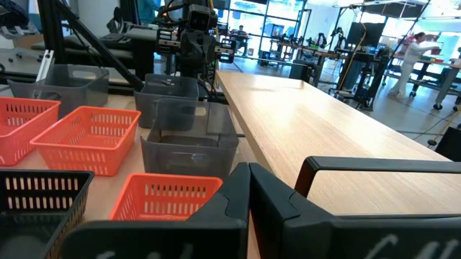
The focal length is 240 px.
If the photo were rotated 180 degrees, which side would the black basket at <44, 194> end up on, right or left?
=> right
Suppose a toy car drives from the black basket at <44, 194> straight to the photo's right side. Does it have to cross the middle of the photo?
=> yes
